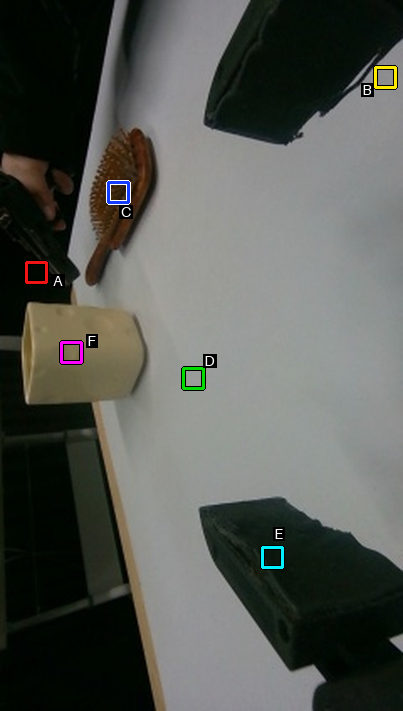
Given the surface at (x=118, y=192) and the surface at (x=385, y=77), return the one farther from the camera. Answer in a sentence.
For the surface at (x=118, y=192) versus the surface at (x=385, y=77), the deeper object is the surface at (x=118, y=192).
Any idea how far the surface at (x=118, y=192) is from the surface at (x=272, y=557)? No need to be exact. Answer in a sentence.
As the crow flies, the surface at (x=118, y=192) to the surface at (x=272, y=557) is 39 centimeters.
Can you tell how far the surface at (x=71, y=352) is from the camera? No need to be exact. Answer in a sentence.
The surface at (x=71, y=352) sits 34 centimeters from the camera.
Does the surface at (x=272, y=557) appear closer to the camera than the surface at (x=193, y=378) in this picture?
Yes.
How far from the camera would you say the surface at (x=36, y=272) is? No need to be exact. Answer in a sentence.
Along the camera's viewing axis, the surface at (x=36, y=272) is 145 centimeters out.
